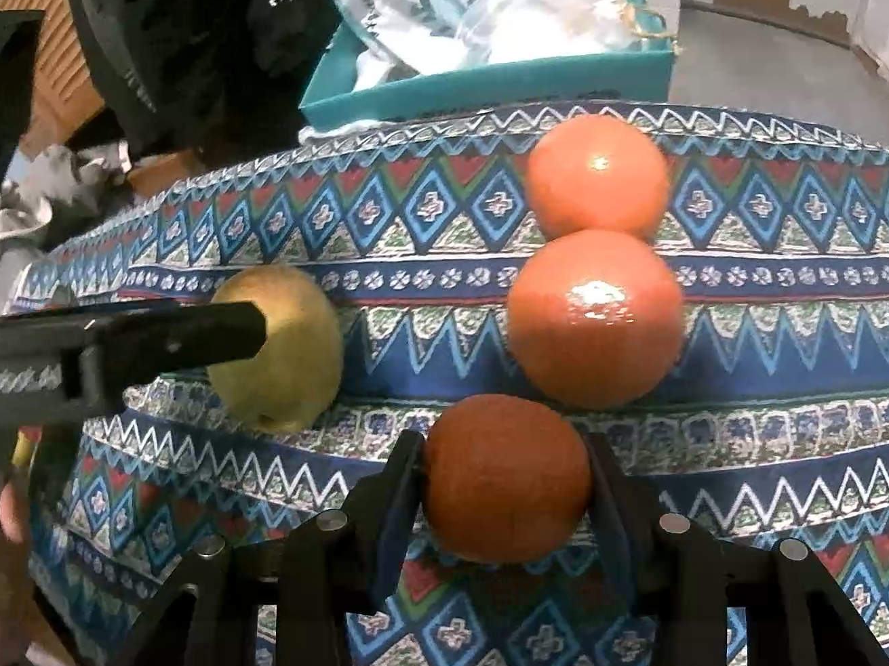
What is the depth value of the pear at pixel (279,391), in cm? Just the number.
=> 14.5
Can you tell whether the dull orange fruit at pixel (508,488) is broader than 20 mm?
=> yes
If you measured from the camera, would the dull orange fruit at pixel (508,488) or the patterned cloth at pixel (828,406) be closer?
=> dull orange fruit
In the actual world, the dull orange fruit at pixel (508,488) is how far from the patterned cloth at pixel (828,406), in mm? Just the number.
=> 161
